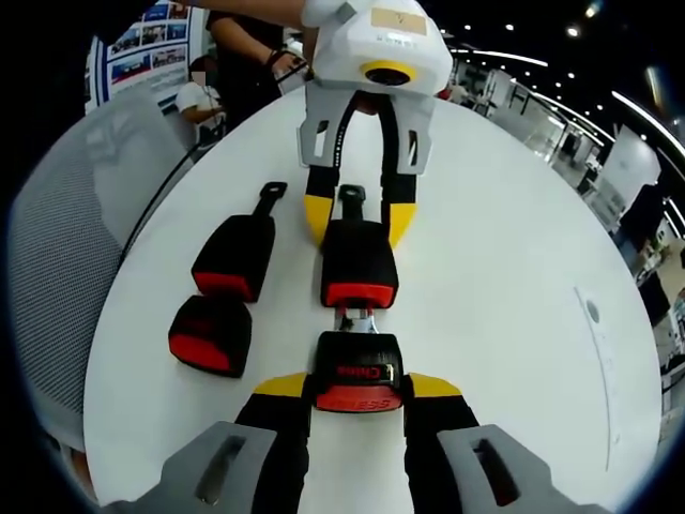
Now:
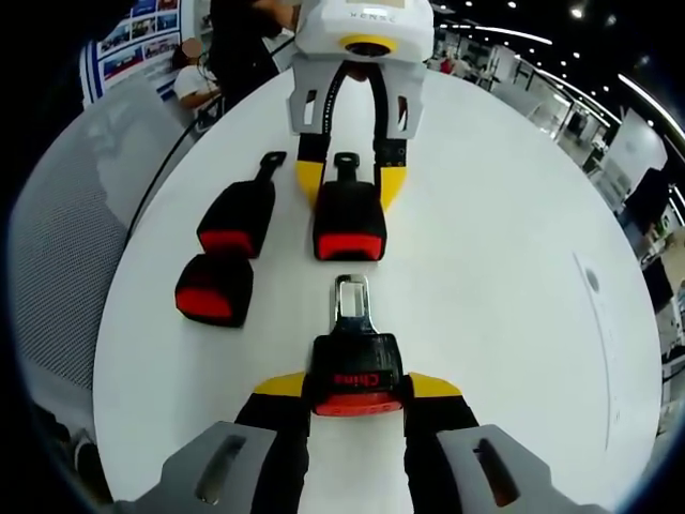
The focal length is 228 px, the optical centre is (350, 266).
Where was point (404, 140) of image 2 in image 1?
[413, 176]
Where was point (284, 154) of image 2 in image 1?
[284, 186]
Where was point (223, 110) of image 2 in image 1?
[224, 130]
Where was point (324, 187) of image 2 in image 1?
[331, 225]
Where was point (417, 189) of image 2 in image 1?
[424, 227]
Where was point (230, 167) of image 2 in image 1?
[229, 195]
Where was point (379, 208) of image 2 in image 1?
[388, 248]
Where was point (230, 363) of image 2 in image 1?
[228, 412]
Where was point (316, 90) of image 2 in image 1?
[328, 120]
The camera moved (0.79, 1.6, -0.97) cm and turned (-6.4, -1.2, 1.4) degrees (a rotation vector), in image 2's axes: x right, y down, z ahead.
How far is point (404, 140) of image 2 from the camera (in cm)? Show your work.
Match in image 1: (413, 176)
Lens distortion: too large to triangulate
Depth by eye ≈ 16.0 cm
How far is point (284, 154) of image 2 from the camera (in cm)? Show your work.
Match in image 1: (284, 186)
Lens distortion: too large to triangulate
Depth by eye ≈ 24.3 cm
